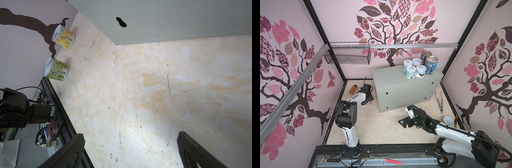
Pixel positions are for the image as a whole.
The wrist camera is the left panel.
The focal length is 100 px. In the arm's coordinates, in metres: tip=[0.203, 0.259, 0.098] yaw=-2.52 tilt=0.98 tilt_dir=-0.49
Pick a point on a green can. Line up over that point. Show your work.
Green can: at (56, 69)
Spot straight below the gripper: (157, 130)
Error right in the picture ≈ -0.351 m
Error up in the picture ≈ 0.186 m
Picture right, in the arm's axes = (cos(yaw), sin(yaw)) = (cos(-2.52), sin(-2.52)) = (-0.813, -0.582)
Picture up, in the arm's axes = (-sin(yaw), cos(yaw)) = (0.582, -0.813)
Move = error right · picture right + error up · picture up = -0.351 · (-0.813, -0.582) + 0.186 · (0.582, -0.813) = (0.394, 0.053) m
Target = tip + move = (0.203, 0.259) + (0.394, 0.053) = (0.597, 0.312) m
Distance to move = √(0.394² + 0.053²) = 0.398 m
Lined up before moving (within 0.02 m)? 0.398 ≥ 0.02, so no
